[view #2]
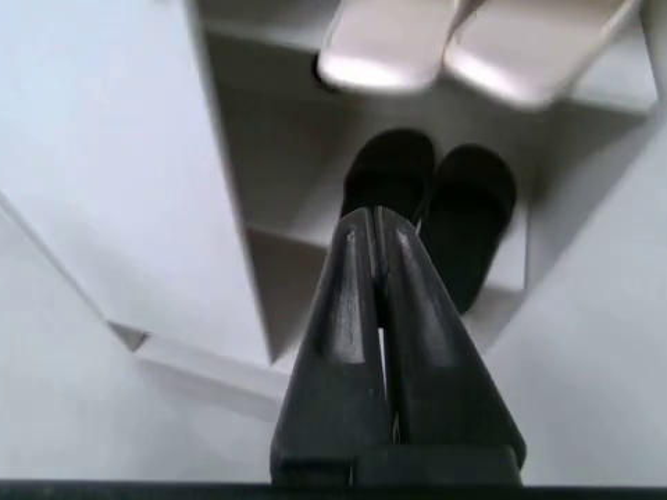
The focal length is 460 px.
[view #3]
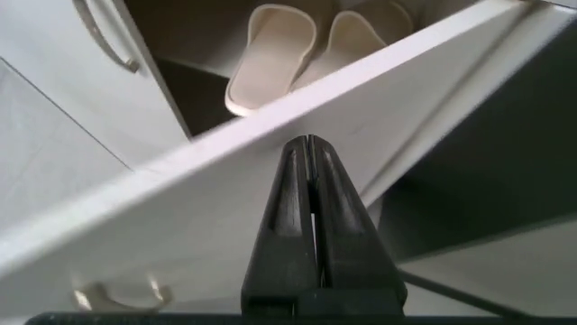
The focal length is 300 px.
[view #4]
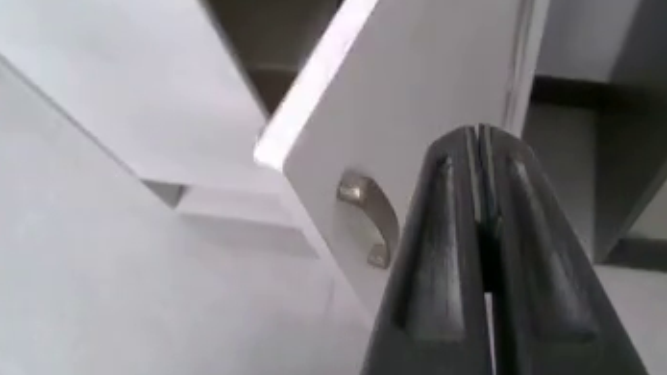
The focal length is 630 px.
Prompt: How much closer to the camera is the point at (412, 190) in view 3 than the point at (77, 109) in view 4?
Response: 122 millimeters.

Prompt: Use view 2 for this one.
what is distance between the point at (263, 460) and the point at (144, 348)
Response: 278 millimeters.

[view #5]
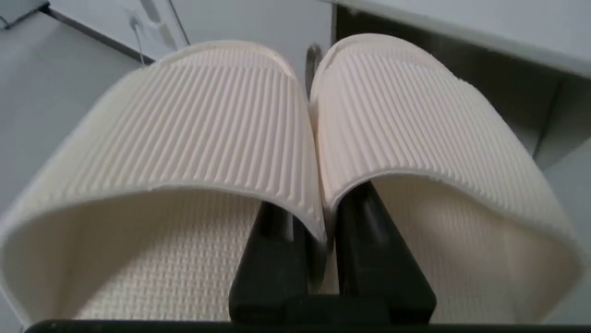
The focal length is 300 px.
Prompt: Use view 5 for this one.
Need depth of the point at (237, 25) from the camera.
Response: 653 millimeters.

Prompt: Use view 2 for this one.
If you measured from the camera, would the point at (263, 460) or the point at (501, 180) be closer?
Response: The point at (501, 180).

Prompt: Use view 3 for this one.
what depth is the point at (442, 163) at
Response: 616 millimeters.

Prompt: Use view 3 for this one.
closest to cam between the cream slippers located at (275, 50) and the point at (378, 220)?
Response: The cream slippers located at (275, 50).

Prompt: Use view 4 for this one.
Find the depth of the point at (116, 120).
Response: 866 millimeters.

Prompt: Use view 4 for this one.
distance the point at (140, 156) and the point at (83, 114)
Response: 112 millimeters.

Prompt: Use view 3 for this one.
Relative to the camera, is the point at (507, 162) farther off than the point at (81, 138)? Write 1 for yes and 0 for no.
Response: 0

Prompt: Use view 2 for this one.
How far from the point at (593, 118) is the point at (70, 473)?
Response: 823 millimeters.

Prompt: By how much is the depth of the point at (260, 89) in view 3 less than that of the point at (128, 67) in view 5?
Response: 762 millimeters.

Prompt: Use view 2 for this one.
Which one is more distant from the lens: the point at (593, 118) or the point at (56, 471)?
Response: The point at (56, 471).

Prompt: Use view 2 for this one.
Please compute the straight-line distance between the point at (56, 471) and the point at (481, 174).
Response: 743 millimeters.

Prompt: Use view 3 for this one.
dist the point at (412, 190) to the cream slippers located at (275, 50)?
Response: 551 millimeters.

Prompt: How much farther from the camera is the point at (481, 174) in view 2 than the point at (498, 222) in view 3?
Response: 85 millimeters.

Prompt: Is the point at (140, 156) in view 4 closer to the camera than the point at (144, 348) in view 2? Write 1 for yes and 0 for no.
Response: 0

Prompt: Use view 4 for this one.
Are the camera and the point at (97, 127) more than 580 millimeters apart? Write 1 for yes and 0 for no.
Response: 1

